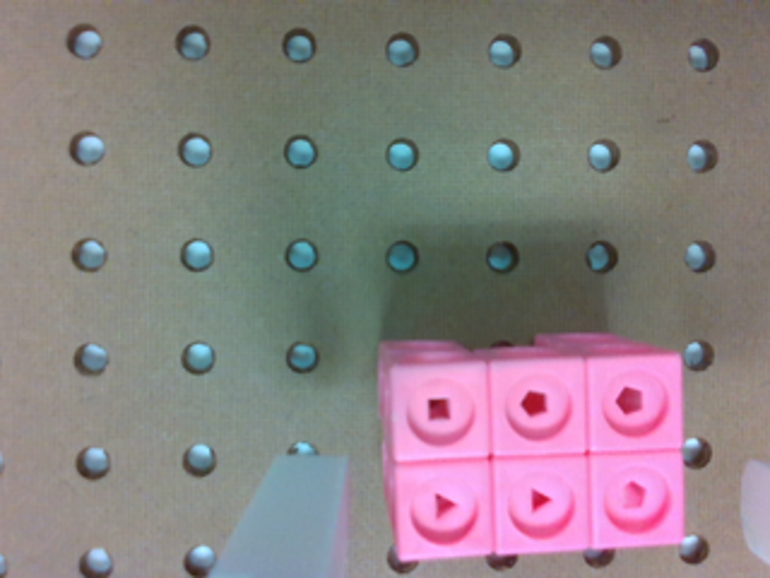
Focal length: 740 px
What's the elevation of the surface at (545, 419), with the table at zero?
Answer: 3.8 centimeters
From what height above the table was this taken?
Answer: 18.4 centimeters
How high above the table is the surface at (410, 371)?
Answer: 3.9 centimeters
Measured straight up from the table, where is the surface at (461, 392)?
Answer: 3.8 centimeters
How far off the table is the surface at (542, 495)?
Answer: 3.7 centimeters
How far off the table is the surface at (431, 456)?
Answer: 3.9 centimeters
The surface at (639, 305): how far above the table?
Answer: 0.0 centimeters
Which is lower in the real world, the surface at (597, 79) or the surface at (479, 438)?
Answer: the surface at (597, 79)
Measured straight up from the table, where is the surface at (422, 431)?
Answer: 3.8 centimeters
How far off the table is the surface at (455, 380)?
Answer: 3.9 centimeters
